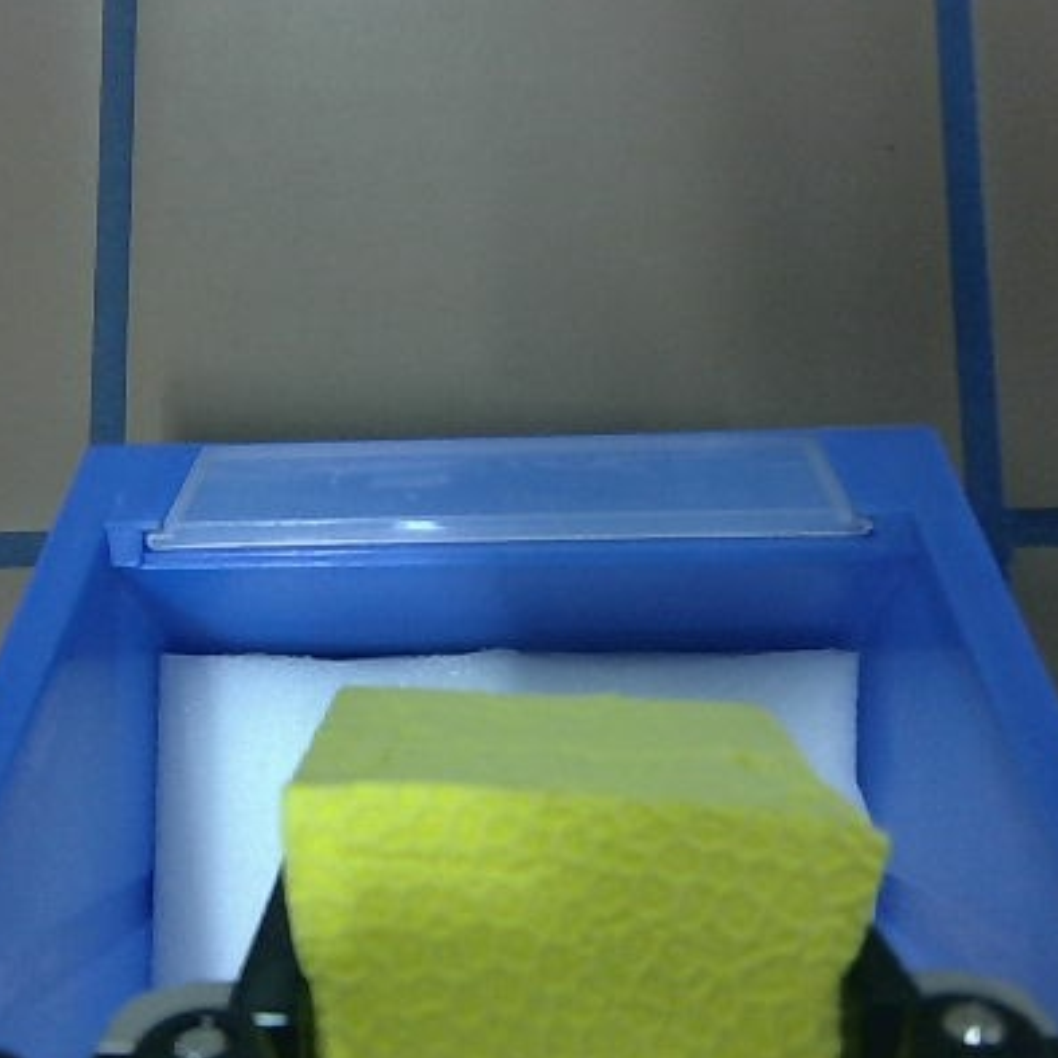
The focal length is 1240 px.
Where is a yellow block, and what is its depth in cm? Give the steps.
Pixel: (565, 903)
Opposite edges: (288, 896), (874, 896)
Span in the image = 874 - 288 = 586 px
True span ≈ 5.6 cm
Distance from the camera = focal length · true span / span in the image = 1240 · 5.6 / 586 = 11.8 cm
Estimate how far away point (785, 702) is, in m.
0.29
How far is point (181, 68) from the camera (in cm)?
35.8
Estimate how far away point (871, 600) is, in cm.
27.9
